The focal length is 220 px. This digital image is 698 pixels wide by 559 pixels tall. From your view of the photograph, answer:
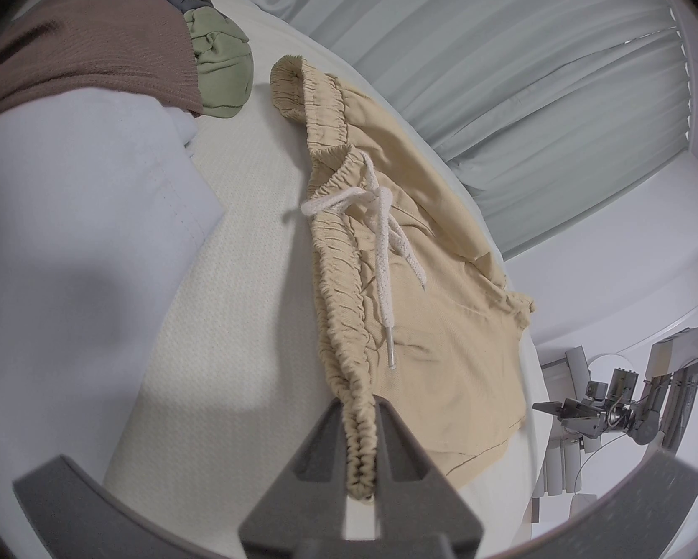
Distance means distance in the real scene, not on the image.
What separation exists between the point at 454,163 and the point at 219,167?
1446mm

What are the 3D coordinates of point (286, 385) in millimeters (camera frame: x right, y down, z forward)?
(-25, 42, 79)

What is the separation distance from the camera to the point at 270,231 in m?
0.11

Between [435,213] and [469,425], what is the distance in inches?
7.36

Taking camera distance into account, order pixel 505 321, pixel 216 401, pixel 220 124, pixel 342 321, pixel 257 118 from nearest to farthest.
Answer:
pixel 216 401, pixel 342 321, pixel 220 124, pixel 257 118, pixel 505 321

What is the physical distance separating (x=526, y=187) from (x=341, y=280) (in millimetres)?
1802

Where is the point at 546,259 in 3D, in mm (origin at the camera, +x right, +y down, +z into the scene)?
(1803, -197, 1531)

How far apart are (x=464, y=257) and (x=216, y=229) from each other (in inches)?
9.74

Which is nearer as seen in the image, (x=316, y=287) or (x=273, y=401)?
(x=273, y=401)

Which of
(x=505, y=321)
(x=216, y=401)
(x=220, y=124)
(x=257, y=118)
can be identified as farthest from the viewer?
(x=505, y=321)

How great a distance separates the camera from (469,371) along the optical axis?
17.7 centimetres

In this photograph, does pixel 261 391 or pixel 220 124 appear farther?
pixel 220 124

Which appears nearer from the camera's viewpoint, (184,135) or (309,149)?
(184,135)

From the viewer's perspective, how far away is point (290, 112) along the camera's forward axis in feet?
0.52

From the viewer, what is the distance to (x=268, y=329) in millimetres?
86

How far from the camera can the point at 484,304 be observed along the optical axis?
25.6 cm

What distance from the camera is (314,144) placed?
0.419ft

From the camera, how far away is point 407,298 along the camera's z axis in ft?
0.45

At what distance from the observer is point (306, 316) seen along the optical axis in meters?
0.10

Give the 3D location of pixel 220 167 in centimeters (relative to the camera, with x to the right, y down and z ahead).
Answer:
(-7.1, -6.2, 10.3)

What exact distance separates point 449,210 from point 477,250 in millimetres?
74

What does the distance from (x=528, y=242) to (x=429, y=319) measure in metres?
2.20

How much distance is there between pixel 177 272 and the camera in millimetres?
63
